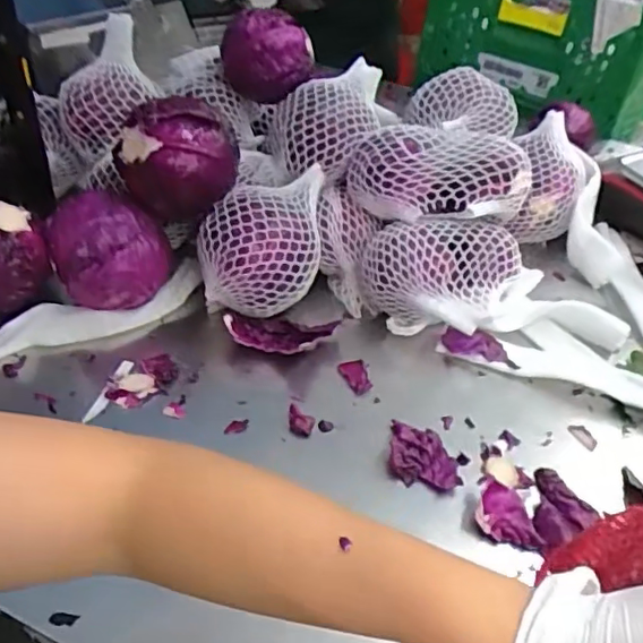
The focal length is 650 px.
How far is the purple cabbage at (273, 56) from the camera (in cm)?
89.6
